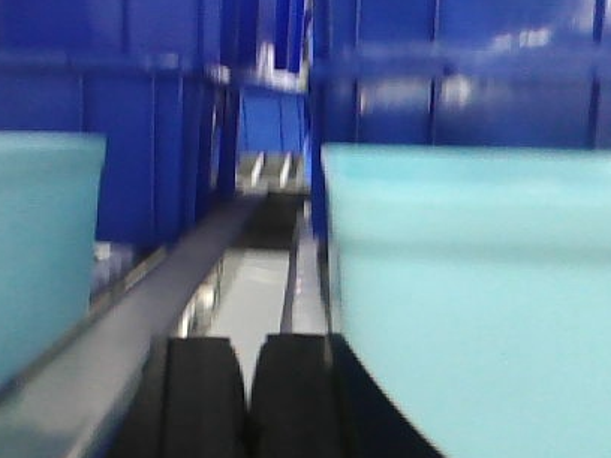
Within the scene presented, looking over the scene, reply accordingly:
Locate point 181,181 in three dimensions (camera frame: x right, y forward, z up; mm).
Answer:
(-109, 648, 42)

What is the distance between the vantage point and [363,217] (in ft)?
0.798

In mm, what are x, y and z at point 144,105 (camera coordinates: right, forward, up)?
(-138, 624, 106)

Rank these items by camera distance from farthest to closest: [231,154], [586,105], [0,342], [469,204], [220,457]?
[231,154] → [586,105] → [0,342] → [469,204] → [220,457]

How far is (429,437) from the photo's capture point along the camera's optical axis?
0.259 meters

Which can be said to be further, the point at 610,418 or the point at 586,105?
the point at 586,105

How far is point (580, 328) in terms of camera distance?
0.809ft

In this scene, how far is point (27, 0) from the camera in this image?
0.773 m

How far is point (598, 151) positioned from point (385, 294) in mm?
414

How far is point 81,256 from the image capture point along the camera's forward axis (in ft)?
1.399

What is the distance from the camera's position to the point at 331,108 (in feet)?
2.056

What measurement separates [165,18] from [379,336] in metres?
0.586

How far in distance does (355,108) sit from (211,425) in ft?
1.740

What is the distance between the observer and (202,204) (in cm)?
72.8

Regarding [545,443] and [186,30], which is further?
[186,30]

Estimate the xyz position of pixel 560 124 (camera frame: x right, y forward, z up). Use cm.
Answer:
(19.8, 59.6, 8.2)

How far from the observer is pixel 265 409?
96mm

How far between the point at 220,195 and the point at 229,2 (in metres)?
0.220

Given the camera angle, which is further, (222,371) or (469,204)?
(469,204)

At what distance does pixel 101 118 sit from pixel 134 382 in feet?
1.101

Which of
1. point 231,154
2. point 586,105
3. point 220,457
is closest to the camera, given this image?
point 220,457

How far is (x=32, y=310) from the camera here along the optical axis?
367 millimetres

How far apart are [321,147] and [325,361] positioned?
51.5 cm
